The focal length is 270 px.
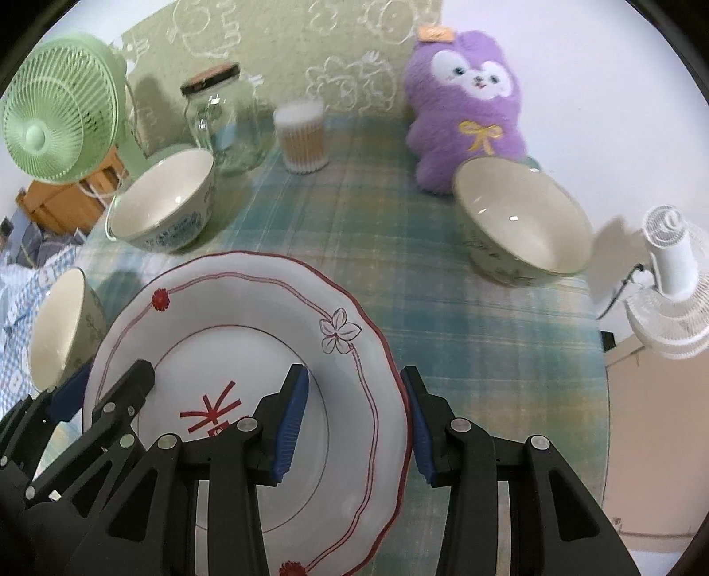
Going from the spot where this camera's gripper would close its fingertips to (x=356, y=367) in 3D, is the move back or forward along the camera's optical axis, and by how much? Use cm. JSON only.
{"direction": "back", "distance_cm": 2.2}

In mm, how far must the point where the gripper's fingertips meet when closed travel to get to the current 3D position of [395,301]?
95

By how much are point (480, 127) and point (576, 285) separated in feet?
0.603

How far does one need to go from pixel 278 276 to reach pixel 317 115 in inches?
8.36

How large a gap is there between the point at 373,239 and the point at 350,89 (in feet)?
0.818

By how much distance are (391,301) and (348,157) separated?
7.88 inches

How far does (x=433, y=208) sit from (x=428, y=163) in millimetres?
48

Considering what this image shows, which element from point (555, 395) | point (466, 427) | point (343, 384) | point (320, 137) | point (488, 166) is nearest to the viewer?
point (466, 427)

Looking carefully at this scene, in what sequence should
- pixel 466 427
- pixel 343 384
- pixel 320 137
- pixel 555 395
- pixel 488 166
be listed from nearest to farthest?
1. pixel 466 427
2. pixel 343 384
3. pixel 555 395
4. pixel 488 166
5. pixel 320 137

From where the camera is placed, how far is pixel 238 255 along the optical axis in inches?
5.05

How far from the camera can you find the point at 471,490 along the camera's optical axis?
0.167 ft

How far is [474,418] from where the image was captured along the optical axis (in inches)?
6.50

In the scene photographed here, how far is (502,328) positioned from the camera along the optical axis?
0.195 meters

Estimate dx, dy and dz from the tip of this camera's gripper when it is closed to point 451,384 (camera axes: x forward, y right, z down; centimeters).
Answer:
(4.8, 6.9, 2.1)

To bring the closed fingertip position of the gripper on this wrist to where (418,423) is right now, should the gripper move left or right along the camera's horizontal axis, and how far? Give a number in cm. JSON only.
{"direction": "right", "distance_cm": 2.2}

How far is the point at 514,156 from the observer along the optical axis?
215mm

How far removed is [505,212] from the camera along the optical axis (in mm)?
205

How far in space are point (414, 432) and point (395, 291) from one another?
0.137 m

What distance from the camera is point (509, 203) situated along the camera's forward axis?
20.1 cm

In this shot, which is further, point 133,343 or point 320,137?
point 320,137

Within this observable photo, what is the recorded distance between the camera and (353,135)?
323 mm

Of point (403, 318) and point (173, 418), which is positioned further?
point (403, 318)

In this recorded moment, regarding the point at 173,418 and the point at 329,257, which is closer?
the point at 173,418

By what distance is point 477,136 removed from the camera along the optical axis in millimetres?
207

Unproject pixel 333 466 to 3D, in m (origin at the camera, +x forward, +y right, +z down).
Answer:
(0.103, -0.008, 0.070)

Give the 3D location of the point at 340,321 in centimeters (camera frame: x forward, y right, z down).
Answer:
(11.4, -0.5, 0.7)

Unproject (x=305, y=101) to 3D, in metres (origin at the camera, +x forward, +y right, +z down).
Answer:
(0.245, -0.053, -0.230)
